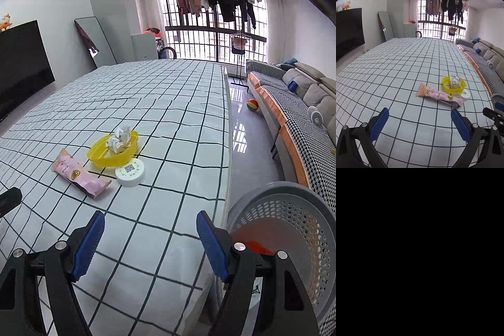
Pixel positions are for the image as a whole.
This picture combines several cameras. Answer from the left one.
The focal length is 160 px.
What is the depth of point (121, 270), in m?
0.129
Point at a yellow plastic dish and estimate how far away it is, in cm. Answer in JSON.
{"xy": [114, 153], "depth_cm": 20.2}
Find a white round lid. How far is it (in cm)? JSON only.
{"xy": [131, 172], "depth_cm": 19.1}
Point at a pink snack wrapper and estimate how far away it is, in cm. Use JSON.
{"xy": [81, 174], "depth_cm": 17.9}
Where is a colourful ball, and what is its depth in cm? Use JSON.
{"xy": [252, 104], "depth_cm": 158.3}
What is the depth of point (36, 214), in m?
0.179
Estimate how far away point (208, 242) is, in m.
0.088
